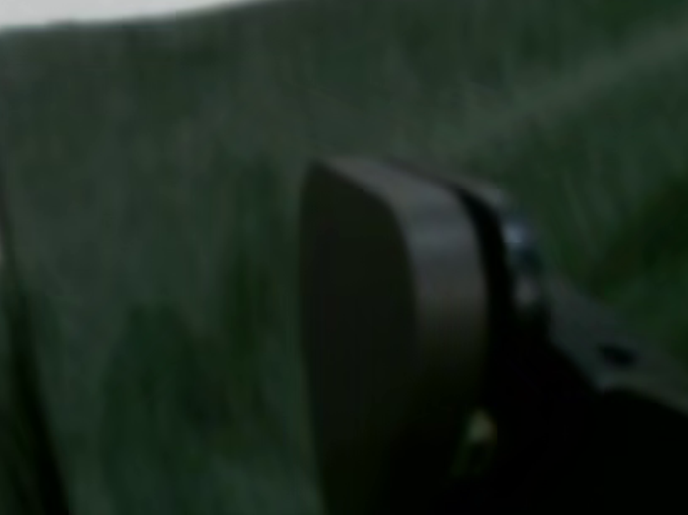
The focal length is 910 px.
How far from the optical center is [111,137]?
0.16 meters

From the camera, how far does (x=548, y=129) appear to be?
18.3cm

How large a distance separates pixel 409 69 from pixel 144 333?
69 millimetres

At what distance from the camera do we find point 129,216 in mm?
160

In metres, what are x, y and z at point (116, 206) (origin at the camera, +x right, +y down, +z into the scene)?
(-0.040, -0.009, 0.160)

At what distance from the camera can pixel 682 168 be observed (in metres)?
0.18

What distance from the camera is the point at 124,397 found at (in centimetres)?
15.4

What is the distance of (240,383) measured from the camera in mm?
160

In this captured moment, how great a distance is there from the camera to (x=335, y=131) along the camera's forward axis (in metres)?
0.17

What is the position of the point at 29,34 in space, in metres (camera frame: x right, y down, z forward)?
(-0.062, -0.045, 0.173)

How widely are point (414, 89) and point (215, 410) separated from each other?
0.226 ft

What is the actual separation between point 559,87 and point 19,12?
10.7cm

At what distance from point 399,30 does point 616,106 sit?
4.2cm

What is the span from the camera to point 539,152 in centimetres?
18.0

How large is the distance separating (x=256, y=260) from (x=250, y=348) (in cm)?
1.6

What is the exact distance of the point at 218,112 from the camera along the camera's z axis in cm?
16.6

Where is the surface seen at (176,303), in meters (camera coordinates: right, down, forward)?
(-0.029, 0.008, 0.160)

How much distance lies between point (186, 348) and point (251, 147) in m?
0.04
